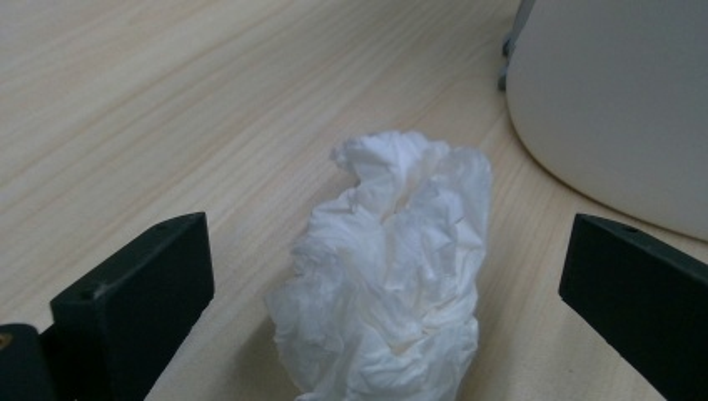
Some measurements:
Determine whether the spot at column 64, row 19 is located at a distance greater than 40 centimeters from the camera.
No.

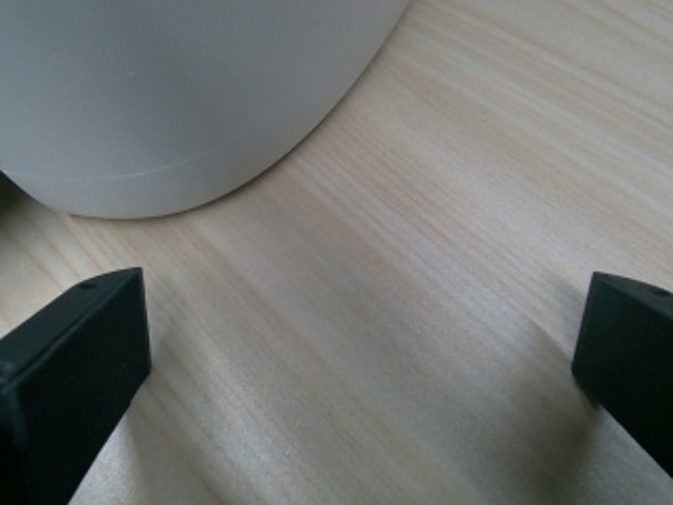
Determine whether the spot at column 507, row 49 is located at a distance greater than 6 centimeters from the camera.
Yes.

